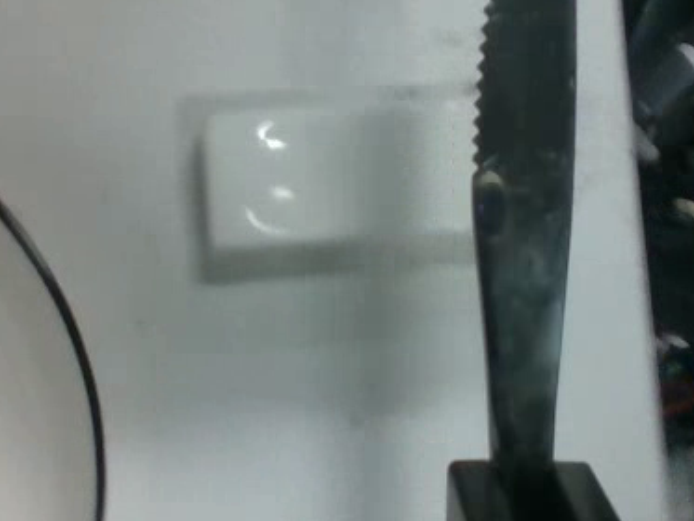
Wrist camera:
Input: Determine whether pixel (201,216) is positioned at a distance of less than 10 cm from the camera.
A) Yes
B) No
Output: B
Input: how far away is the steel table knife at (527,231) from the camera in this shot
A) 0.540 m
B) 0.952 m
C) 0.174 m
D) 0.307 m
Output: C
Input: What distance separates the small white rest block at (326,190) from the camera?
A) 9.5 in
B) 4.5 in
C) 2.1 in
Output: A
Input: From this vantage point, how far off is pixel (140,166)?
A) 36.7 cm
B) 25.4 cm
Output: B
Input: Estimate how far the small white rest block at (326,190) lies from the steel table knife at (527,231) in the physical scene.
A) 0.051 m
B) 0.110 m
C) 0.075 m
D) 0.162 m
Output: C
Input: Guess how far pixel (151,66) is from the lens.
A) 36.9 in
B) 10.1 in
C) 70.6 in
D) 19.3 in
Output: B
